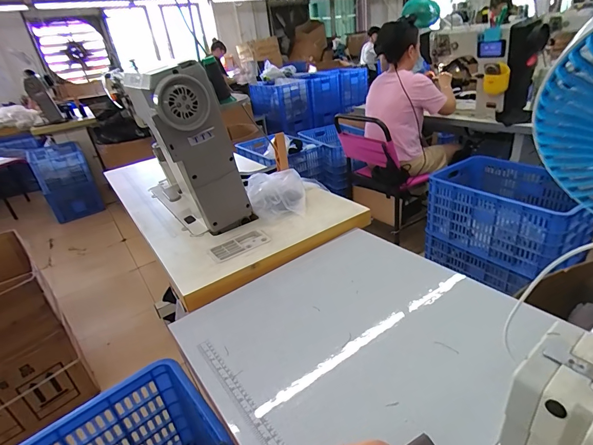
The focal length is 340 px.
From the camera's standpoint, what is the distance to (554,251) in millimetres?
1282

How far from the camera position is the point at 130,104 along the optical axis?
1024 mm

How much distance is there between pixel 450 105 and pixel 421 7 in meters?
0.589

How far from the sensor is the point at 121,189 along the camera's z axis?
1.394m

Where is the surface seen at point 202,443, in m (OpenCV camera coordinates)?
(-0.252, 0.592, 0.915)

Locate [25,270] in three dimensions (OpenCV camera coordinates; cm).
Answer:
(-131.0, 23.4, 164.9)

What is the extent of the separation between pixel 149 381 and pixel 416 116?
1.716 metres

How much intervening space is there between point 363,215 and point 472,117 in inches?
54.17

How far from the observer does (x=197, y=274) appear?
0.792 metres

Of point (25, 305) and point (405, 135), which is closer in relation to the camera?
point (25, 305)

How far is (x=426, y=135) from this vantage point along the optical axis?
2.469 meters

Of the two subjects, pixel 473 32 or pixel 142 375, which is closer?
pixel 142 375

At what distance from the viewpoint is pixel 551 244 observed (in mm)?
1275

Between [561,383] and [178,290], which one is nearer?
[561,383]

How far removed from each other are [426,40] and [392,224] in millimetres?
1136

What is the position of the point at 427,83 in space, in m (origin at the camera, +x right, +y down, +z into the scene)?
(0.688, -0.729, 1.792)

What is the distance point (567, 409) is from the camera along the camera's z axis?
0.246 m

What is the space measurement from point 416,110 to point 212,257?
1.464 m

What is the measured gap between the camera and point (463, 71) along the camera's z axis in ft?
6.560

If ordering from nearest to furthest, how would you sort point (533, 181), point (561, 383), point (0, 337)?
point (561, 383), point (0, 337), point (533, 181)

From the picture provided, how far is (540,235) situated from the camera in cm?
129.4

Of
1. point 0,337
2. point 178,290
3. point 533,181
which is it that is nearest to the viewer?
point 178,290

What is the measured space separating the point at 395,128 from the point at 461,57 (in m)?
0.599
